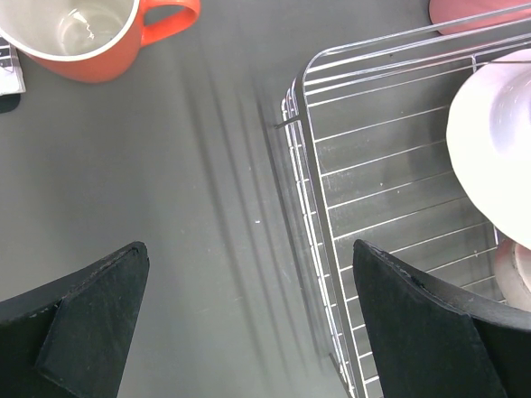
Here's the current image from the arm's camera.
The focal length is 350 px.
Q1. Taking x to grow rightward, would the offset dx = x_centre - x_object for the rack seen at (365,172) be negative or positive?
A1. Negative

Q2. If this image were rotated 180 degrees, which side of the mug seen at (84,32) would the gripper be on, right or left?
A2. Left

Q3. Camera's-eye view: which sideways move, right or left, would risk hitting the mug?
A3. Left

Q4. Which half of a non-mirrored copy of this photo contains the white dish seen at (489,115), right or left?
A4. Right

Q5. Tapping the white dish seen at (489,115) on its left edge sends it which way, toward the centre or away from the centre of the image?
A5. Away from the centre

